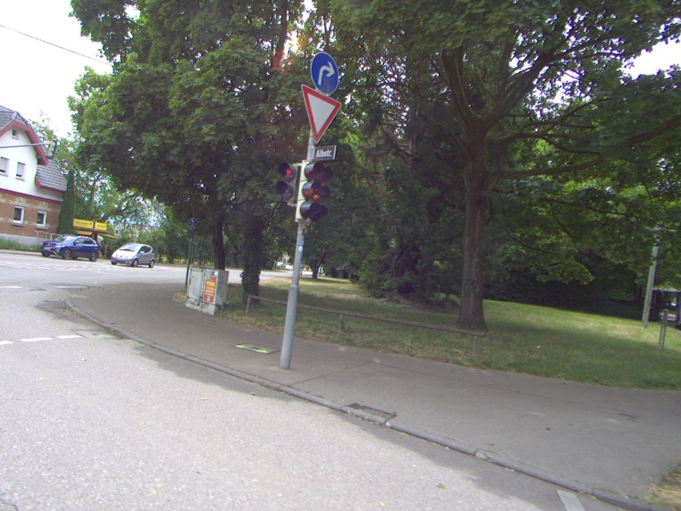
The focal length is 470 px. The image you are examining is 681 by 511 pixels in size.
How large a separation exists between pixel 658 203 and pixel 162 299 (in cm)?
1634

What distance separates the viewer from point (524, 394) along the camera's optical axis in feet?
24.2

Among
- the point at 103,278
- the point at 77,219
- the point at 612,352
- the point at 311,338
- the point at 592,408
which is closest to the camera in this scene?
the point at 592,408

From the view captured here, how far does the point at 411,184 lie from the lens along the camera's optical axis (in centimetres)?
1140

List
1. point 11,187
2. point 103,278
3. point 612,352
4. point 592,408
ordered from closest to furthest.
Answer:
point 592,408 → point 612,352 → point 103,278 → point 11,187

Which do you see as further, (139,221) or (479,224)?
(139,221)

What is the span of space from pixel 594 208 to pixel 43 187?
3512 cm

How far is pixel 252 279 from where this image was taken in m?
13.4

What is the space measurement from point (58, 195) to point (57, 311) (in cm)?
3095

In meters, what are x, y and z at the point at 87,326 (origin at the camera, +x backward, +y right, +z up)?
(-8.66, -4.86, -1.31)

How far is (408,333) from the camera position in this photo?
1163 cm

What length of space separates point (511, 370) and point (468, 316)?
4.06m

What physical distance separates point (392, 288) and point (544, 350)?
41.5 feet

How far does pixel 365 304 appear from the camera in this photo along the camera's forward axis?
65.7ft

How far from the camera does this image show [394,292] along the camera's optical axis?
2275 centimetres

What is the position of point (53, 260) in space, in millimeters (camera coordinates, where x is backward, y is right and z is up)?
(-26185, -16627, -271)

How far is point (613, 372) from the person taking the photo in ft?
32.8

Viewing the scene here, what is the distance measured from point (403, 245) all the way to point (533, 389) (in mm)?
16522

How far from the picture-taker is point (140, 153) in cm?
1097

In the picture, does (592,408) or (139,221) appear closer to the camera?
(592,408)

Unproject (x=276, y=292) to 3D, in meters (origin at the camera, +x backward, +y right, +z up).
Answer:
(-20.43, -2.83, -1.58)

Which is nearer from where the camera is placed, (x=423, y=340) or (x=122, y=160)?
(x=423, y=340)

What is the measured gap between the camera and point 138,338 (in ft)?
26.8
